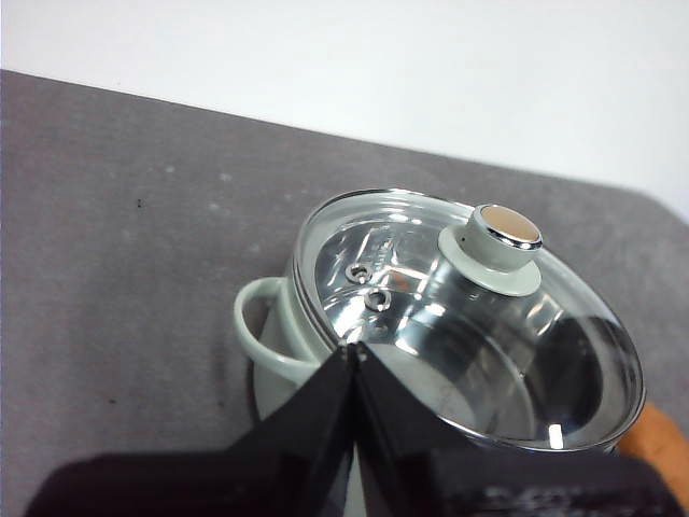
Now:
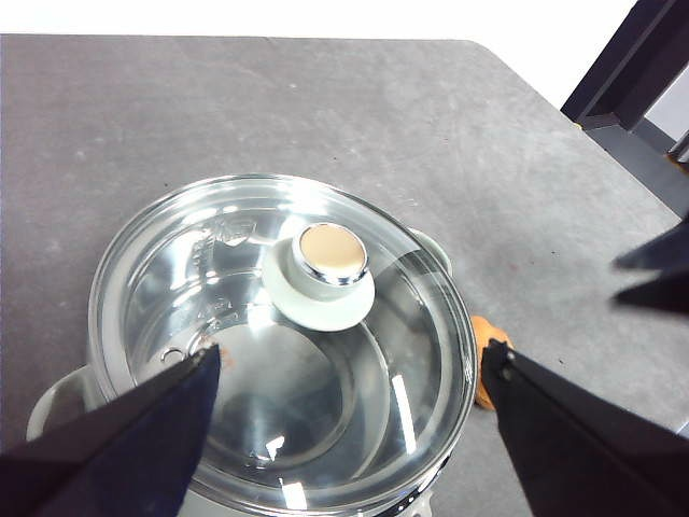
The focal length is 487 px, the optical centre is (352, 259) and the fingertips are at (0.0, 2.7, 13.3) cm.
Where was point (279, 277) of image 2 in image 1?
[456, 248]
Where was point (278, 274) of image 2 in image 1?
[455, 245]
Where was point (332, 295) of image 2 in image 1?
[503, 261]
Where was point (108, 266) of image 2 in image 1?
[315, 219]
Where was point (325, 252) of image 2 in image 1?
[502, 223]
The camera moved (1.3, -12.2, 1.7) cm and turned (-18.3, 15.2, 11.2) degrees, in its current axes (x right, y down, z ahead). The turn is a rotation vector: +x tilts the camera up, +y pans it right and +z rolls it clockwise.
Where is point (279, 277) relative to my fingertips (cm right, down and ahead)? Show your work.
Match in image 1: (456, 248)
Lens distortion: small
With the camera's turn undone = (456, 248) rotated by (18.3, -15.2, -11.2) degrees = (307, 79)
Disparity in y = 79 - 277 = -198 px
Pixels from centre = 79 - 259 = -180 px
Depth = (focal length * move down - pixels from centre * move ahead) / disparity = (487 * (-12.2) - (-180) * 1.7) / (-198) = (-5941.4 - (-306)) / (-198) = -5635.4 / (-198) = 28.5 cm
Right of the camera = (x - centre x) * depth / focal length = (279 - 352) * 28.5 / 487 = -4.3 cm
Down from the camera = (y - centre y) * depth / focal length = (277 - 259) * 28.5 / 487 = 1.1 cm
Offset = (right, down, depth) - fingertips = (-4.3, 1.1, 28.5) - (0.0, 2.7, 13.3) = (-4.3, -1.6, 15.2) cm
Between the fingers? no
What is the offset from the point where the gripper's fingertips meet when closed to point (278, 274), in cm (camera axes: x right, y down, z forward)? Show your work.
Match in image 1: (455, 245)
Lens distortion: small
With the camera's turn undone = (455, 245) rotated by (18.3, -15.2, -11.2) degrees = (306, 76)
Disparity in y = 76 - 274 = -198 px
Pixels from centre = 76 - 259 = -183 px
Depth = (focal length * move down - pixels from centre * move ahead) / disparity = (487 * (-12.2) - (-183) * 1.7) / (-198) = (-5941.4 - (-311.1)) / (-198) = -5630.3 / (-198) = 28.4 cm
Right of the camera = (x - centre x) * depth / focal length = (278 - 352) * 28.4 / 487 = -4.3 cm
Down from the camera = (y - centre y) * depth / focal length = (274 - 259) * 28.4 / 487 = 0.9 cm
Offset = (right, down, depth) - fingertips = (-4.3, 0.9, 28.4) - (0.0, 2.7, 13.3) = (-4.3, -1.8, 15.1) cm
Between the fingers? no
